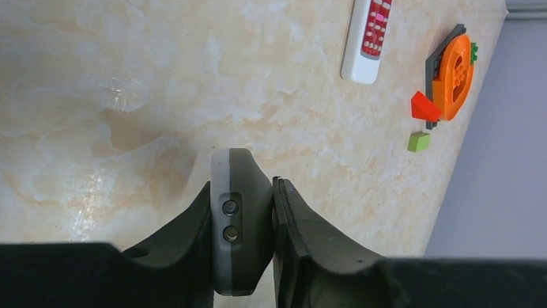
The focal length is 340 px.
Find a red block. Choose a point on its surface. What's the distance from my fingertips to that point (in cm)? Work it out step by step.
Where the fingertips would meet: at (250, 187), depth ≈ 14.9 cm
Red block: at (425, 111), depth ≈ 50.2 cm
Ahead = object depth − fingertip depth = 50.2 − 14.9 = 35.3 cm
Right of the fingertips ≈ 25.9 cm
Down from the fingertips ≈ -6.7 cm
Total distance = √(ahead² + right² + down²) = √(35.3² + 25.9² + (-6.7)²) = 44.3 cm
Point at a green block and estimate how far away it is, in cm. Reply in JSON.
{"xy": [420, 138], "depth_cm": 53.8}
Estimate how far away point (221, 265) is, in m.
0.10
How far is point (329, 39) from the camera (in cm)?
32.7
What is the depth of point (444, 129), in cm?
65.0
